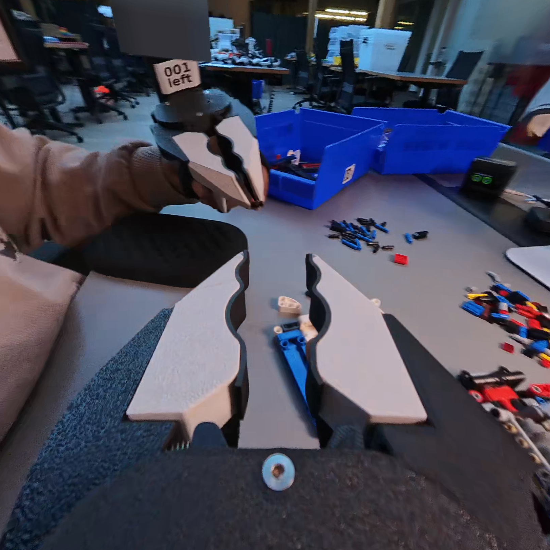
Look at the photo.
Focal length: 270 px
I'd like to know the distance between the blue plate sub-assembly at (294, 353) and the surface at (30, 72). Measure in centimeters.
77.5 cm
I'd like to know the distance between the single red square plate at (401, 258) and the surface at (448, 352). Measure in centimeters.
14.0 cm
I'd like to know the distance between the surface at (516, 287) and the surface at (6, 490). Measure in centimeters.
48.6 cm
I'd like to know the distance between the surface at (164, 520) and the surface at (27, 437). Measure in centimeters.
20.9 cm
